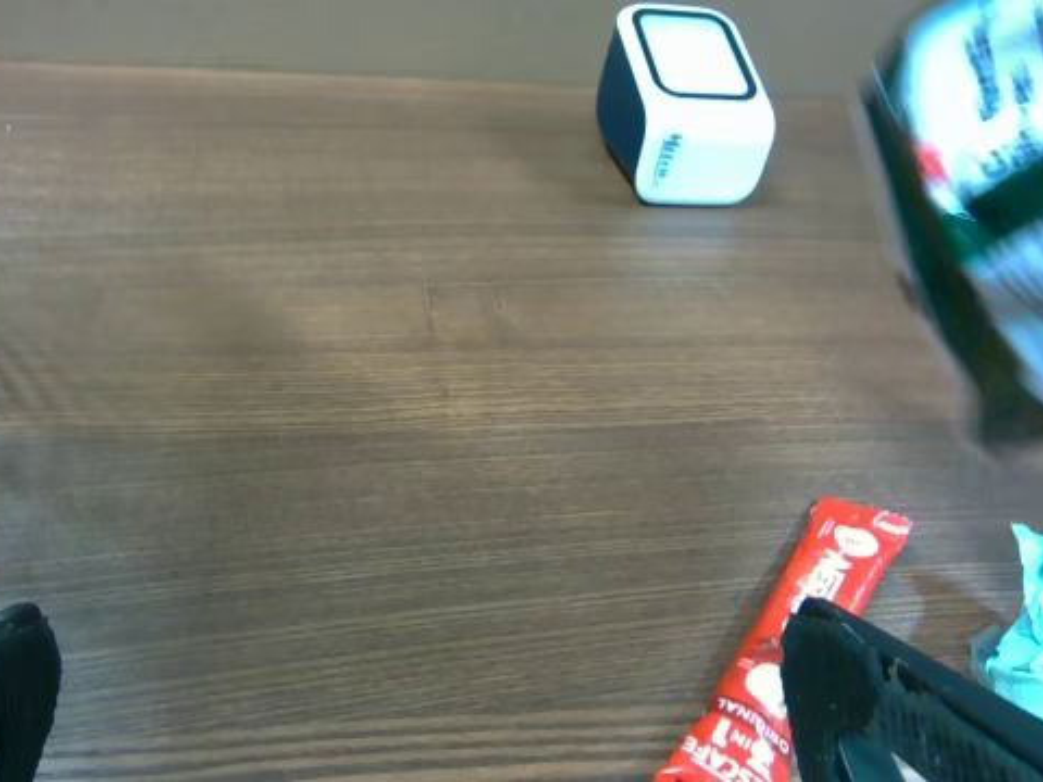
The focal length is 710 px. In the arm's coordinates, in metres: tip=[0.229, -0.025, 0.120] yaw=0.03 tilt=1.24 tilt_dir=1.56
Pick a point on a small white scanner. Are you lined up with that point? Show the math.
Small white scanner: at (685, 109)
Where the gripper would land if lowered straight down: below the image
Gap right in the image ≈ 0.169 m
Gap up in the image ≈ 0.384 m
Image right, in the arm's axes = (cos(yaw), sin(yaw)) = (cos(0.03), sin(0.03)) = (1.000, 0.030)
Image up, in the arm's axes = (-sin(yaw), cos(yaw)) = (-0.030, 1.000)
Move = gap right × image right + gap up × image up = 0.169 × (1.000, 0.030) + 0.384 × (-0.030, 1.000) = (0.157, 0.389) m
New position = tip + move = (0.229, -0.025) + (0.157, 0.389) = (0.386, 0.364) m
Distance to move = √(0.157² + 0.389²) = 0.419 m
Lined up (within 0.02 m)? 0.419 ≥ 0.02, so no
